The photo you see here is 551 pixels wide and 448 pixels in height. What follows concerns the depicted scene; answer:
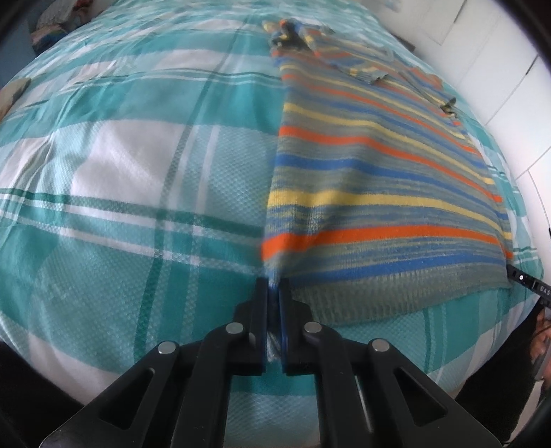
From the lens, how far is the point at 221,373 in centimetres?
5.2

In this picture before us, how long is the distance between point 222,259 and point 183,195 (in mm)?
42

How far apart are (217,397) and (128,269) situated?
76 mm

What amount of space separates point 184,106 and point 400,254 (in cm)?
18.8

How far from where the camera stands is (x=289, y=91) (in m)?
0.163

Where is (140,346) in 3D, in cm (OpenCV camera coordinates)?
(-6.2, 5.6, 7.4)

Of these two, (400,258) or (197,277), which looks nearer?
(197,277)

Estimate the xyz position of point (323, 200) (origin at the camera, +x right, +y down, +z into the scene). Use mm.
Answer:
(28, -13, 124)

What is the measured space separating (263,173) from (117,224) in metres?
0.090

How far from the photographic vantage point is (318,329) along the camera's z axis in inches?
2.94

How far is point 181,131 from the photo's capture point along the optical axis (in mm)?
130

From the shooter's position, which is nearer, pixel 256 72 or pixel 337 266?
pixel 337 266

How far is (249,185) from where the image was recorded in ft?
0.398

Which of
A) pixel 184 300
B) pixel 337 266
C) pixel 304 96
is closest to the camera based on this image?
pixel 184 300

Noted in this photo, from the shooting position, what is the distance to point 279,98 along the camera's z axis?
6.49 inches

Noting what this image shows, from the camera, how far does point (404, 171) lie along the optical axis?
0.497 feet

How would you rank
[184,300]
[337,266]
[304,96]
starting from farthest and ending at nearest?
[304,96]
[337,266]
[184,300]

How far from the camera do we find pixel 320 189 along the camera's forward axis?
0.421 ft

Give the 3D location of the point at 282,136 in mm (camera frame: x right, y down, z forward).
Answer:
(5, -60, 142)

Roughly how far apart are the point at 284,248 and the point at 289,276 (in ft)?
0.047

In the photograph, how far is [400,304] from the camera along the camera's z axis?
0.352 feet

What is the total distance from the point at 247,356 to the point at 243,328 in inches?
0.47

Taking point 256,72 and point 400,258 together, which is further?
point 256,72
